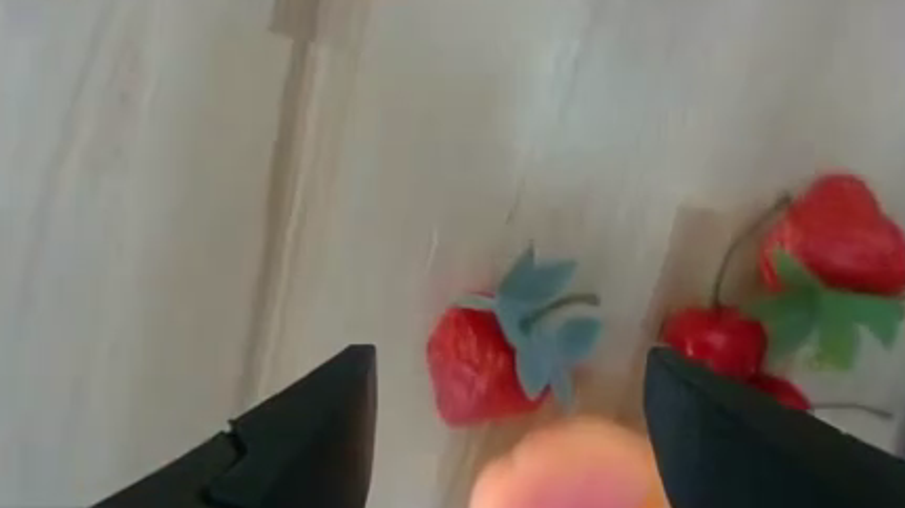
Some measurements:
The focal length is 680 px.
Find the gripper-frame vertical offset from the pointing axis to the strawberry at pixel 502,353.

Down by 0.027 metres.

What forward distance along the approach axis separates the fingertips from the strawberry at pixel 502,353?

About 0.058 metres.

